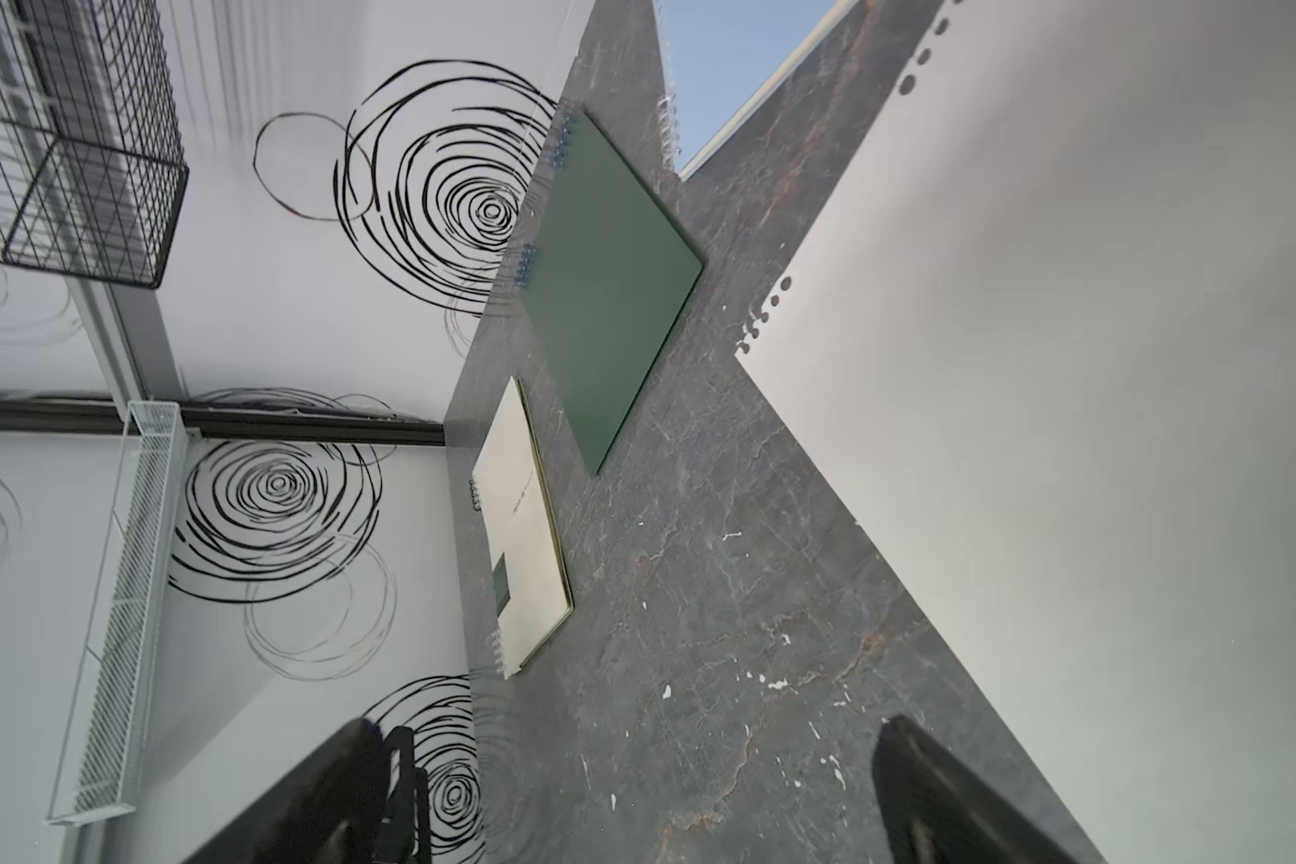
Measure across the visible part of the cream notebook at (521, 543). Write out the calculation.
Physical size ≈ 27.0 cm
Edge pixels: (501, 398), (537, 648)
Size in pixels = √((537 - 501)² + (648 - 398)²) = 253 px
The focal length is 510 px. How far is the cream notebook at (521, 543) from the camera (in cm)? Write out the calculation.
Depth = focal length · physical size / size in pixels = 510 · 27.0 / 253 = 54.4 cm
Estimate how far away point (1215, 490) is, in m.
0.135
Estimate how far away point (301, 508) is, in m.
0.792
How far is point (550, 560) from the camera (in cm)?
47.9
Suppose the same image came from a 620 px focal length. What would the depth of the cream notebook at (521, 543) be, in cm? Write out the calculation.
Depth = focal length · physical size / size in pixels = 620 · 27.0 / 253 = 66.2 cm
